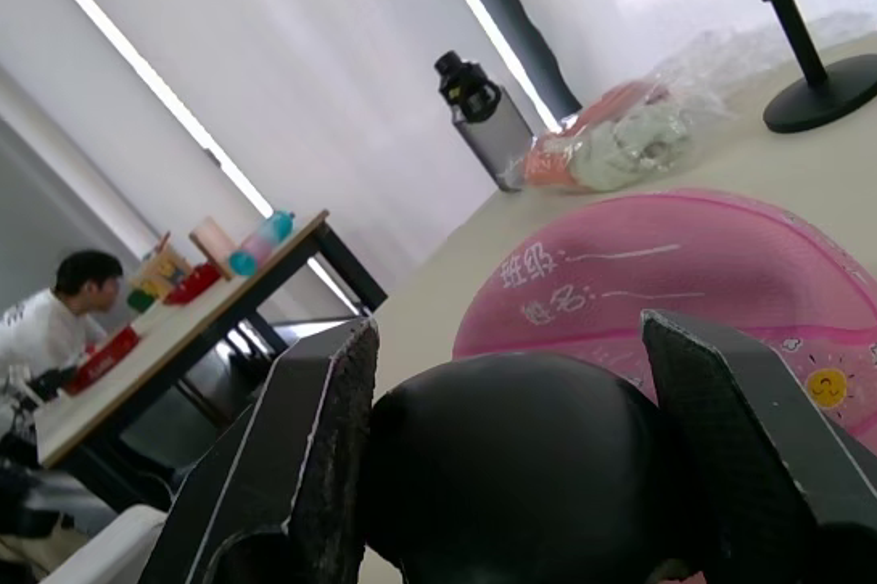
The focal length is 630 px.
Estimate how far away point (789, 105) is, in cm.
53.7
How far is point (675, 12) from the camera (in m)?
0.791
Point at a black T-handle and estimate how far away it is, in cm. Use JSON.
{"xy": [522, 504], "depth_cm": 6.8}
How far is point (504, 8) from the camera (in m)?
0.958
